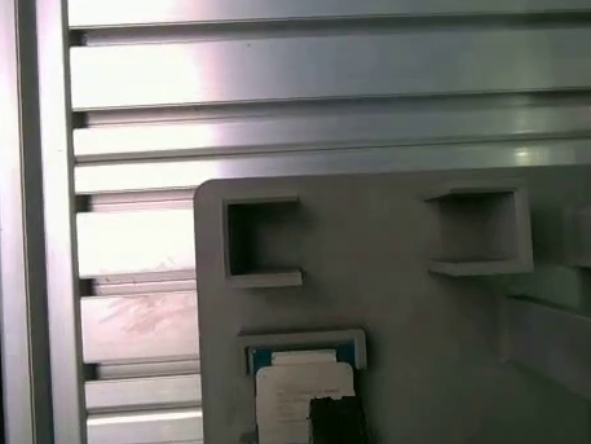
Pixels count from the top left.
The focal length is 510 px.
What's the depth to pixel (x=3, y=101)?
Options: 24.3 cm | 70.8 cm | 41.5 cm
24.3 cm
Give me the direct distance from pixel (x=223, y=80) to pixel (x=279, y=272).
Options: 19.8 cm | 10.2 cm | 2.7 cm | 5.2 cm
10.2 cm
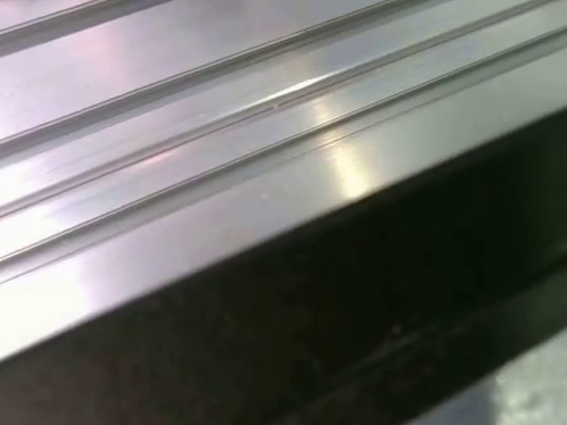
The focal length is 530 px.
What's the depth to pixel (x=400, y=99)?
Options: 83.7 cm | 11.5 cm | 43.2 cm | 22.3 cm
22.3 cm
Give me the direct distance from pixel (x=216, y=43) to pixel (x=74, y=139).
Options: 3.6 cm | 12.8 cm | 6.8 cm
6.8 cm
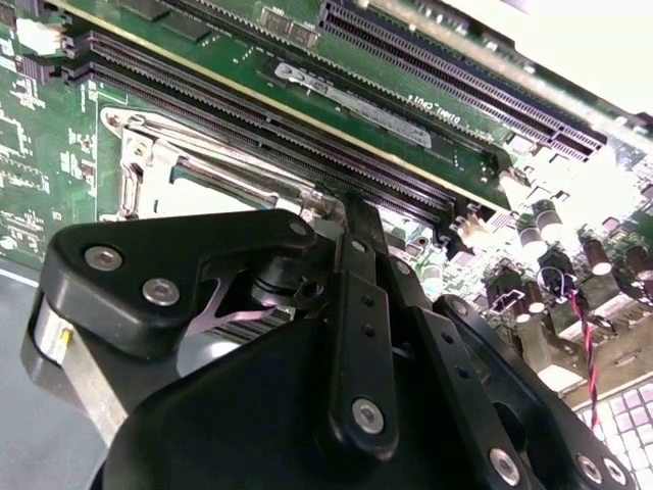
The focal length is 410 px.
What's the depth to pixel (x=486, y=441)?
Options: 29.2 cm | 6.9 cm | 11.2 cm | 18.1 cm
6.9 cm
Give me the direct distance from pixel (x=568, y=164) to pixel (x=51, y=307).
Options: 32.9 cm | 14.9 cm | 158.8 cm | 72.2 cm
14.9 cm
